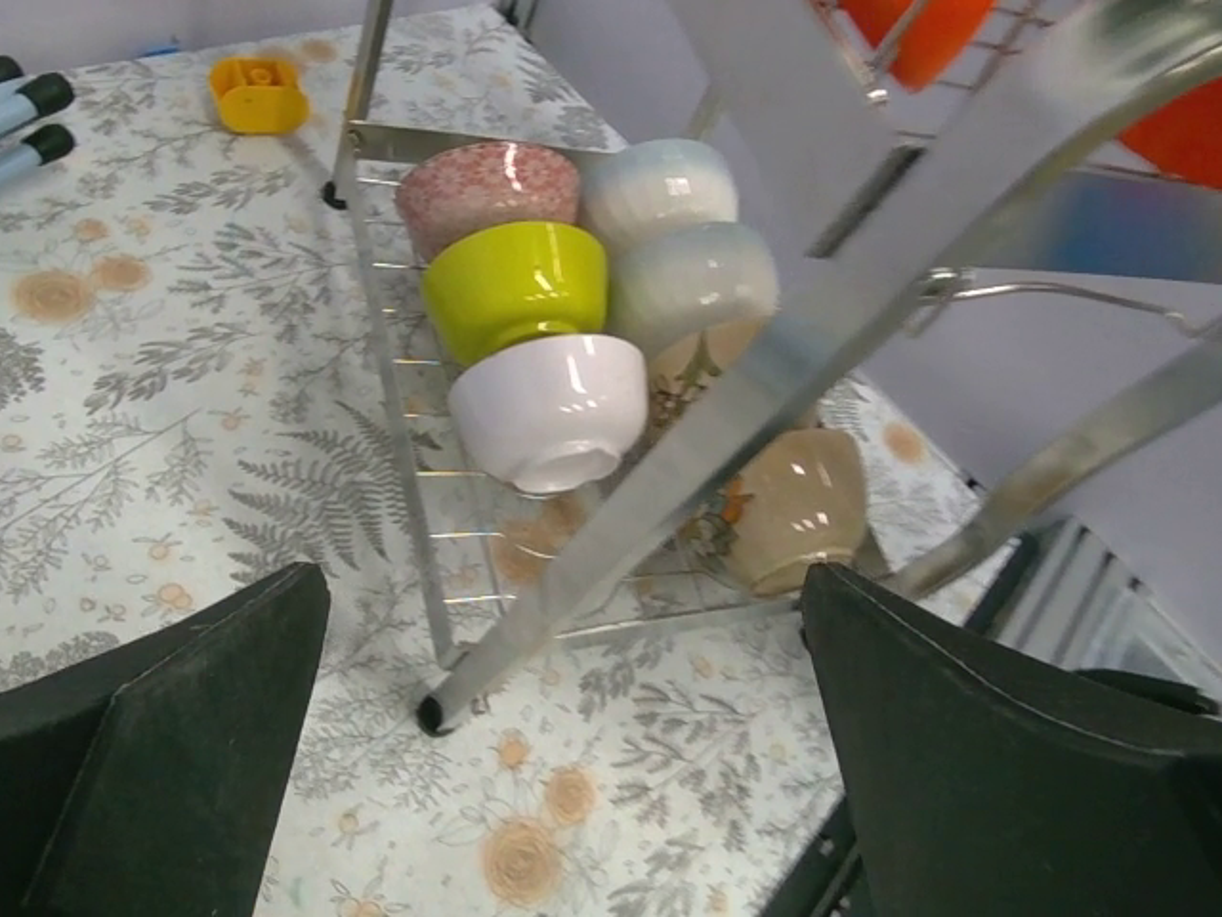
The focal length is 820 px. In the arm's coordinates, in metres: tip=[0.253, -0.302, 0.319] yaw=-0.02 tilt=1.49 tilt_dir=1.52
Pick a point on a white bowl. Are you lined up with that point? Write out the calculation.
White bowl: pixel (550, 400)
Where the gripper would land if it went straight down: (336, 853)
Gap right in the image ≈ 0.057 m
Gap up in the image ≈ 0.196 m
Image right, in the arm's axes = (cos(yaw), sin(yaw)) = (cos(-0.02), sin(-0.02)) = (1.000, -0.020)
Image up, in the arm's axes = (-sin(yaw), cos(yaw)) = (0.020, 1.000)
Move = gap right × image right + gap up × image up = 0.057 × (1.000, -0.020) + 0.196 × (0.020, 1.000) = (0.061, 0.195) m
Goal = tip + move = (0.253, -0.302) + (0.061, 0.195) = (0.314, -0.107) m
Distance to move = √(0.061² + 0.195²) = 0.204 m
Lined up (within 0.02 m)? 0.204 ≥ 0.02, so no
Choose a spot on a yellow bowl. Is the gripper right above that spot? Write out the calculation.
Yellow bowl: pixel (512, 285)
Where the gripper would land if it went straight down: (336, 853)
Gap right in the image ≈ 0.031 m
Gap up in the image ≈ 0.263 m
Image right, in the arm's axes = (cos(yaw), sin(yaw)) = (cos(-0.02), sin(-0.02)) = (1.000, -0.020)
Image up, in the arm's axes = (-sin(yaw), cos(yaw)) = (0.020, 1.000)
Move = gap right × image right + gap up × image up = 0.031 × (1.000, -0.020) + 0.263 × (0.020, 1.000) = (0.036, 0.262) m
Goal = tip + move = (0.253, -0.302) + (0.036, 0.262) = (0.289, -0.040) m
Distance to move = √(0.036² + 0.262²) = 0.264 m
Lined up (within 0.02 m)? 0.264 ≥ 0.02, so no
